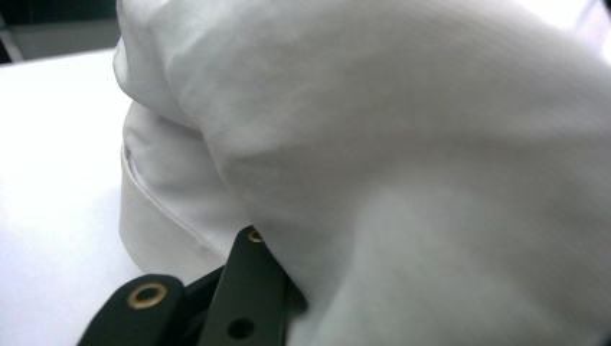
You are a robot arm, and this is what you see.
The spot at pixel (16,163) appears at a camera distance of 22.0 centimetres.
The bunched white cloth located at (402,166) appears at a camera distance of 6.1 centimetres.
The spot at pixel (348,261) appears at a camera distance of 6.7 centimetres.
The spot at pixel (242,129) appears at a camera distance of 7.2 centimetres.
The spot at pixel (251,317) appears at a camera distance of 6.2 centimetres.
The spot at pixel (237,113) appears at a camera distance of 7.3 centimetres.
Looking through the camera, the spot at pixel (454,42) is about 5.3 centimetres away.
